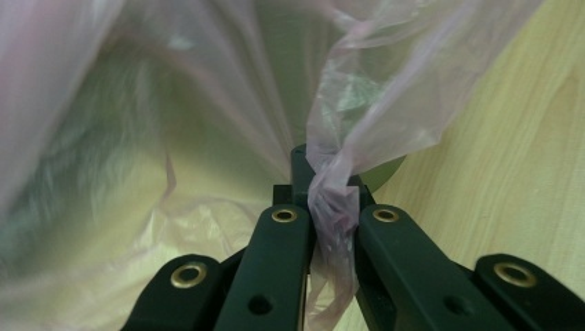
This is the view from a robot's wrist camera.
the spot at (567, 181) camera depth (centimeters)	16.8
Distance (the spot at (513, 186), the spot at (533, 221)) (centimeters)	2.3
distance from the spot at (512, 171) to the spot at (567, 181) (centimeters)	2.6
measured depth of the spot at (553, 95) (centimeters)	19.4
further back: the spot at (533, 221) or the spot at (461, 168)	spot at (461, 168)
